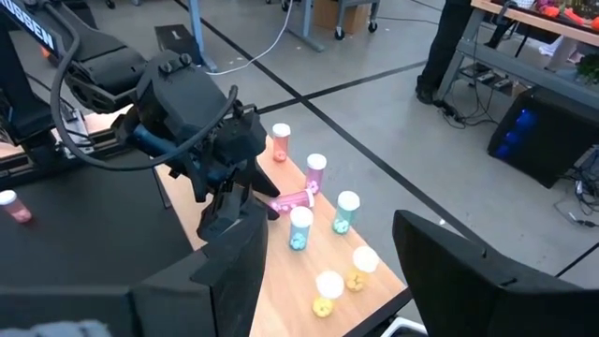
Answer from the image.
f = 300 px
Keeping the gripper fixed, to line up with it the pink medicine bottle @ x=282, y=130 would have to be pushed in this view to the right.
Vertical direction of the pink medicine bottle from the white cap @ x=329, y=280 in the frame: up
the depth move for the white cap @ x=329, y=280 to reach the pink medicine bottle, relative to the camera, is farther
